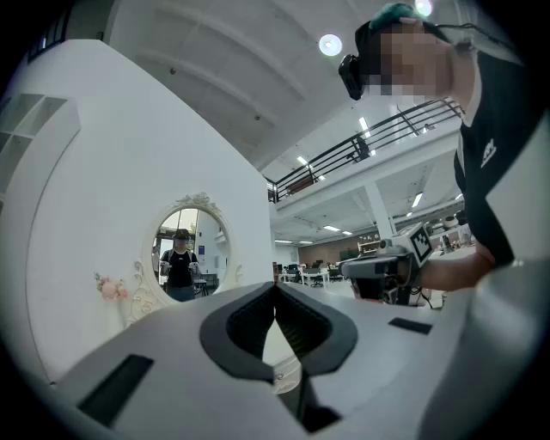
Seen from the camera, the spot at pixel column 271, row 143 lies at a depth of 172.8 inches.
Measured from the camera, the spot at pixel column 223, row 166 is 39.5 inches away.
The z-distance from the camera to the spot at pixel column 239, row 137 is 164.7 inches.
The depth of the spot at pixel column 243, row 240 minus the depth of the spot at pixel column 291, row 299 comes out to 33.3 inches.
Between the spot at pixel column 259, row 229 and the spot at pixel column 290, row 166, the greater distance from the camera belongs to the spot at pixel column 290, row 166.
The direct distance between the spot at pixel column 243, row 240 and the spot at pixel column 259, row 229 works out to 8.1 inches.
